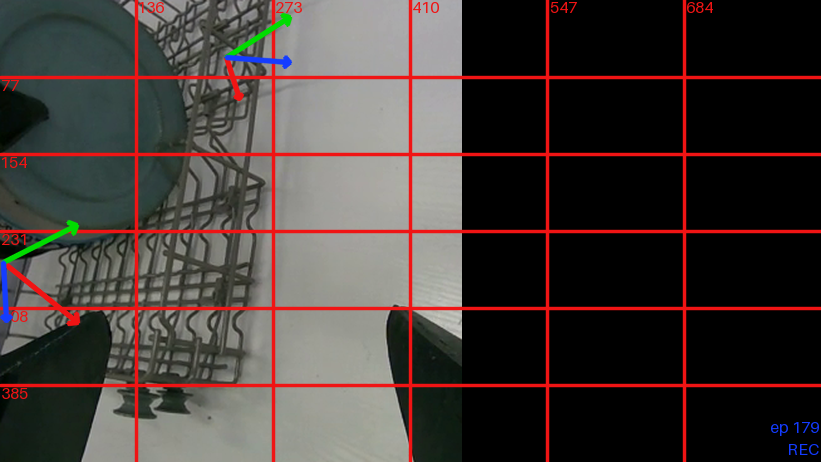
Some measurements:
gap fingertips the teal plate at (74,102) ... 14.5 inches.
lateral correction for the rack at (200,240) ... Left.
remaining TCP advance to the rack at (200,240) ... 9.0 inches.
